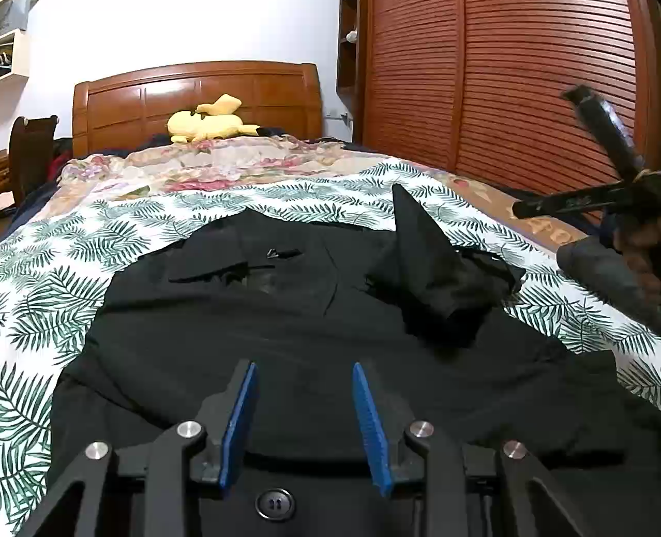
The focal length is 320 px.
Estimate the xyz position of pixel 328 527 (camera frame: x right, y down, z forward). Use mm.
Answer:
(2, 141, 131)

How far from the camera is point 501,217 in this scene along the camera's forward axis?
64.5 cm

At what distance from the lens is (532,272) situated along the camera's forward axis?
463 mm

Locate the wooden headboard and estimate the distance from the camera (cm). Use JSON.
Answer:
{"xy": [196, 98], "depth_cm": 145.4}

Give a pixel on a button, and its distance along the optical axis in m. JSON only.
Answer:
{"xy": [275, 504], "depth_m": 0.143}

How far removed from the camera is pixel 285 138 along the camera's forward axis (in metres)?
1.542

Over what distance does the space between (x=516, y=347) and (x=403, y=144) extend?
50.37 inches

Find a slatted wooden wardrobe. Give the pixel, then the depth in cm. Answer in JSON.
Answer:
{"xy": [517, 72], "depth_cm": 73.8}

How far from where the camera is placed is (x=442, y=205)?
0.707 metres

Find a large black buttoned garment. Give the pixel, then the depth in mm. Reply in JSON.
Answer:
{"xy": [289, 315], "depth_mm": 316}

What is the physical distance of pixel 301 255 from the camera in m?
0.421

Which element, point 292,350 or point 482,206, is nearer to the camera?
point 292,350

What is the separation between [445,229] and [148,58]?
182.7 centimetres

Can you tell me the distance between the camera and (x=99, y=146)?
1.277 m

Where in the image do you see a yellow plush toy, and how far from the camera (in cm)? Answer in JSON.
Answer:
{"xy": [207, 124], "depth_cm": 138.9}

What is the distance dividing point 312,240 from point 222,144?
1154 mm

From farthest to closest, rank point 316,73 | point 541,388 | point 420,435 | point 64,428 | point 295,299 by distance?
point 316,73
point 295,299
point 541,388
point 64,428
point 420,435

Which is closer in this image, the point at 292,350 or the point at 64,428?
the point at 64,428

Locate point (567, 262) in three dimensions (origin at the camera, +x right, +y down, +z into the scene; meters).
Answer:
(0.402, -0.017, 0.428)

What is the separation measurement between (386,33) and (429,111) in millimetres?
553

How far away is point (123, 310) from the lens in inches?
10.61

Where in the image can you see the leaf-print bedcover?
[0, 315]

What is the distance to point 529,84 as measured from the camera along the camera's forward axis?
0.715m
